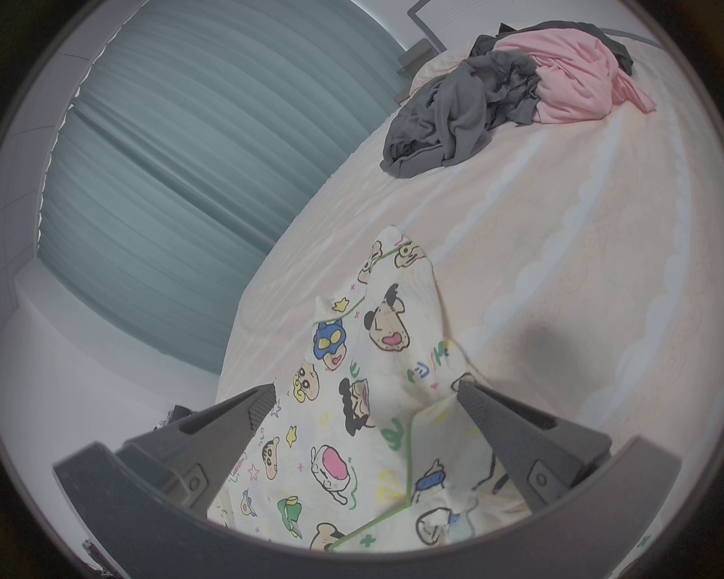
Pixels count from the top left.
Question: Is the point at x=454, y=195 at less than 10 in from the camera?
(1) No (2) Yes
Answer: 2

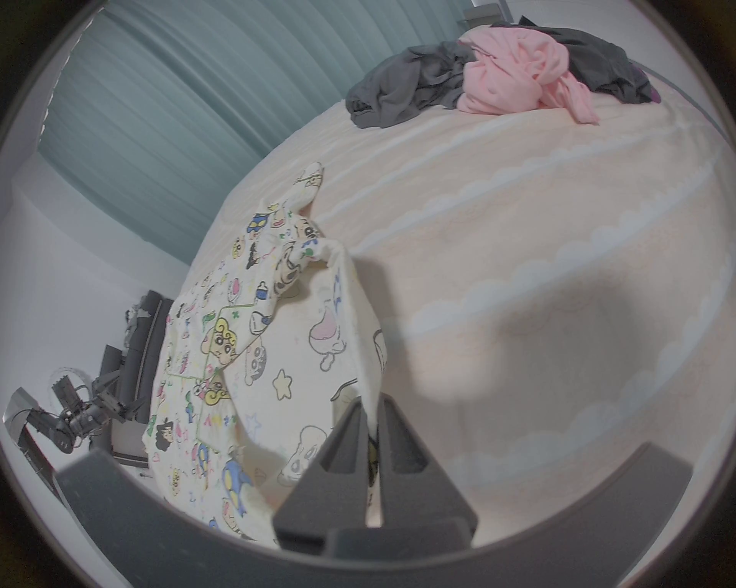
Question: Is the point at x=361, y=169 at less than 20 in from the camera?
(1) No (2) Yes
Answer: 2

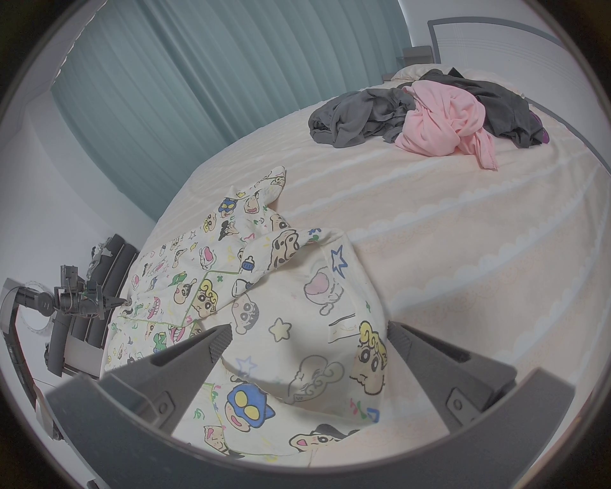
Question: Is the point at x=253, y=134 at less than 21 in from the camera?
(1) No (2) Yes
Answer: 1

